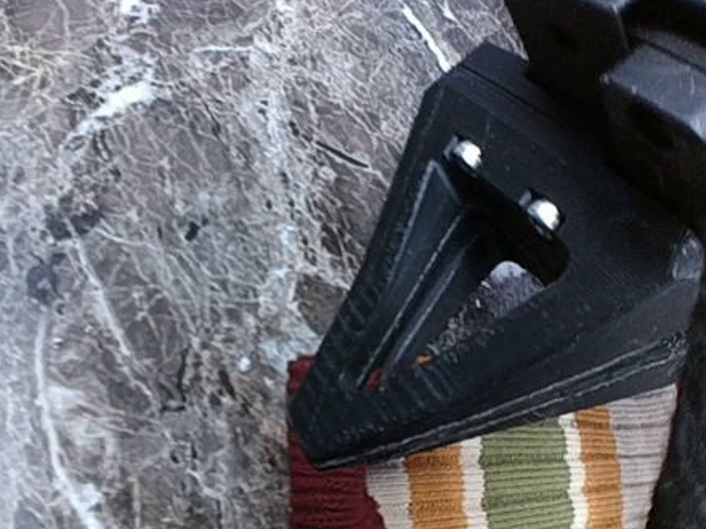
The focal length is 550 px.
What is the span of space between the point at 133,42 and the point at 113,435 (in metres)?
0.114

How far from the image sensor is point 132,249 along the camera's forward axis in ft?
0.397

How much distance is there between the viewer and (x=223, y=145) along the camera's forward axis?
145mm

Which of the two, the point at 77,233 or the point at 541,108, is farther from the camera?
the point at 77,233

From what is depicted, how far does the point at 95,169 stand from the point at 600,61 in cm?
11.3

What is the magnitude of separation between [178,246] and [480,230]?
0.070 meters

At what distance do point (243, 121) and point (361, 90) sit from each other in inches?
1.84

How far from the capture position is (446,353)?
0.091m

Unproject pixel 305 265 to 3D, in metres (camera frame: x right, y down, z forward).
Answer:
(-0.012, 0.000, 0.139)

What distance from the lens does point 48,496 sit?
0.090 meters

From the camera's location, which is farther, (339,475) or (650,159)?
(339,475)

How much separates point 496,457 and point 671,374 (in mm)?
53

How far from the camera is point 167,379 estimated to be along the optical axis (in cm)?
11.2

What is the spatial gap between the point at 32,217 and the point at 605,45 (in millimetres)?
120

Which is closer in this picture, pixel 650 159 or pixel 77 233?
pixel 650 159

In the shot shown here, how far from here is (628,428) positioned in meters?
0.161

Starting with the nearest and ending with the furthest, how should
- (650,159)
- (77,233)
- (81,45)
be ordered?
(650,159), (77,233), (81,45)

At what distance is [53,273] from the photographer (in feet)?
0.361

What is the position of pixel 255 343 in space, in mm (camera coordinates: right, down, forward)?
(-22, 18, 124)

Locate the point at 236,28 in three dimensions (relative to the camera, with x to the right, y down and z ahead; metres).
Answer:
(-0.037, -0.078, 0.167)

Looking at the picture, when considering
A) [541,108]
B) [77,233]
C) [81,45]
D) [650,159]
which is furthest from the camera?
[81,45]

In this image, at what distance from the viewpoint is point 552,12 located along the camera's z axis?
0.072 metres

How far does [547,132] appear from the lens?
9.0 cm
